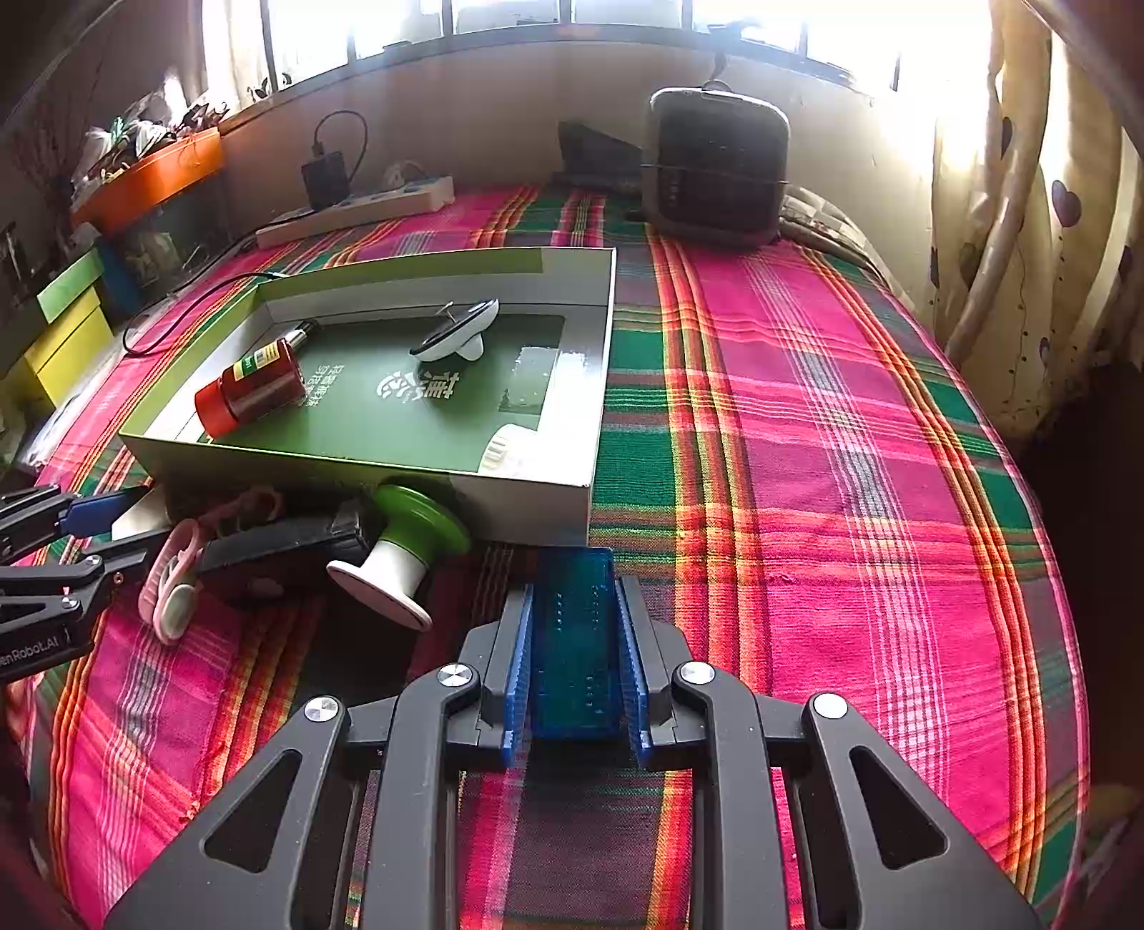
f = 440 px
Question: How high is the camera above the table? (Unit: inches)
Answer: approx. 4.8 in

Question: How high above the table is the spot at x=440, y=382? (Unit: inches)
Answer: approx. 0.0 in

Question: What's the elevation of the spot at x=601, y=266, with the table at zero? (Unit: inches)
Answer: approx. 1.2 in

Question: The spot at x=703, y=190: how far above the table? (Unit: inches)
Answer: approx. 1.8 in

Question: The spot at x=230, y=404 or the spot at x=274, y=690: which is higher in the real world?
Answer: the spot at x=230, y=404

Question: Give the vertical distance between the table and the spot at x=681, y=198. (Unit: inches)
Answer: approx. 1.4 in

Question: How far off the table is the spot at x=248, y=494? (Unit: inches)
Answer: approx. 0.7 in

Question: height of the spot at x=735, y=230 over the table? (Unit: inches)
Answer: approx. 0.6 in

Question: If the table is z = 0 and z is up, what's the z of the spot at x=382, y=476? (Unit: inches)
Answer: approx. 1.3 in

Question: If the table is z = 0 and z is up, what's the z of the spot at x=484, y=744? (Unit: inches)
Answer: approx. 1.8 in

